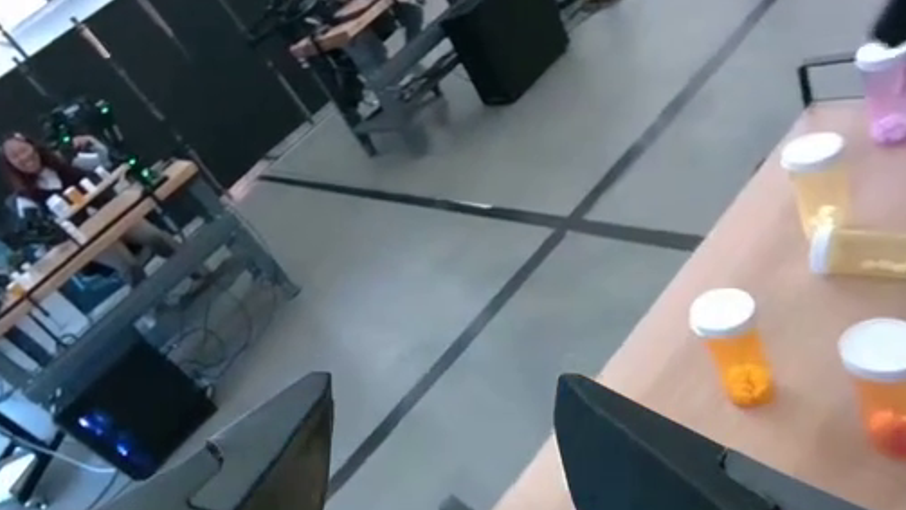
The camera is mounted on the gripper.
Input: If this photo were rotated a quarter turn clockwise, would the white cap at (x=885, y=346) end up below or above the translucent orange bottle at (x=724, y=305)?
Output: below
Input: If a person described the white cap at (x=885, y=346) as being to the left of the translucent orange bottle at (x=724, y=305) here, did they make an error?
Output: yes
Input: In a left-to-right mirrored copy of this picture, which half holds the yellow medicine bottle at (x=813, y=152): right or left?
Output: left
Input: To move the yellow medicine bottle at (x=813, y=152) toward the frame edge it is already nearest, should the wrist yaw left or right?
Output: left
